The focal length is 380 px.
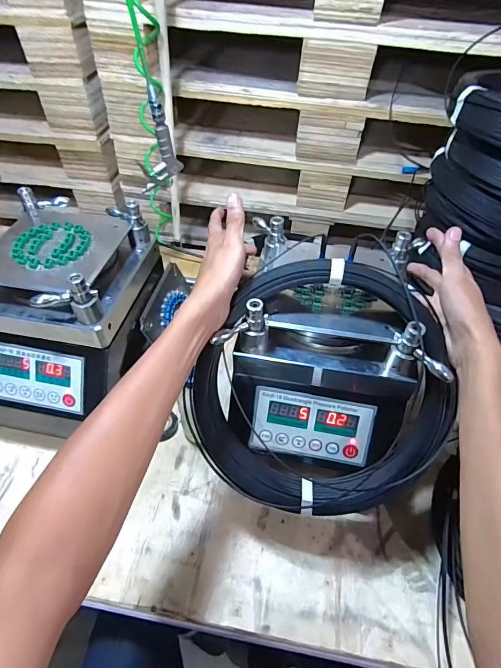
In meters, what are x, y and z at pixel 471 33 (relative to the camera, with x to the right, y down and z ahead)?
(0.389, -0.530, 0.675)

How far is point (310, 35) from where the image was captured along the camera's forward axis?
0.716 metres

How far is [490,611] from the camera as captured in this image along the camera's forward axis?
0.286 m

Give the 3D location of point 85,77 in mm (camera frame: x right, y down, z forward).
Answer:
(-370, -573, 857)

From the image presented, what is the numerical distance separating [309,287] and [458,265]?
167 millimetres

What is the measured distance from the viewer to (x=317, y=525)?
55.6 cm

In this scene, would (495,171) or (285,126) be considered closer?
(495,171)

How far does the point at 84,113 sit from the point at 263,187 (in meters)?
0.465

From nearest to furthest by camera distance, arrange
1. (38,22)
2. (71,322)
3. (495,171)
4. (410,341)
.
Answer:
(410,341) < (71,322) < (495,171) < (38,22)

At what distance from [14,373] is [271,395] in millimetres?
371

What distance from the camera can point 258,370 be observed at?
656mm

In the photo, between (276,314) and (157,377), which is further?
(276,314)

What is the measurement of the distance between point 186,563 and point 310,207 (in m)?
0.799

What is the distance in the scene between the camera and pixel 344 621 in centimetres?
48.2

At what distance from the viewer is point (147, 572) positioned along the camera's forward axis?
1.691ft

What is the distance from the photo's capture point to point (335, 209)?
37.53 inches

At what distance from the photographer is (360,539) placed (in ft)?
1.797

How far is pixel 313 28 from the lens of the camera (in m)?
0.708

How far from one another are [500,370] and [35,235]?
0.599 m

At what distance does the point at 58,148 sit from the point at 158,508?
0.922 meters

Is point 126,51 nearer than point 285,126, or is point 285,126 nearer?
point 126,51

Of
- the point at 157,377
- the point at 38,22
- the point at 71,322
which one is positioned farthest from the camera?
the point at 38,22

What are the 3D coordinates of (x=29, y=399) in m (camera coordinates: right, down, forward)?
(-0.319, 0.094, 0.553)
